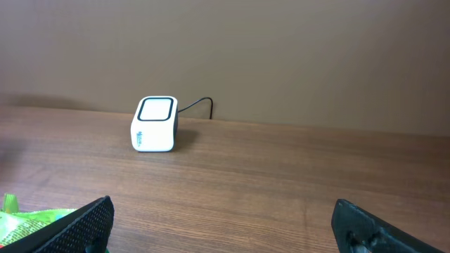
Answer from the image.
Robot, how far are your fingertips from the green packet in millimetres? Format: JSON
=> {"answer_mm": 302}
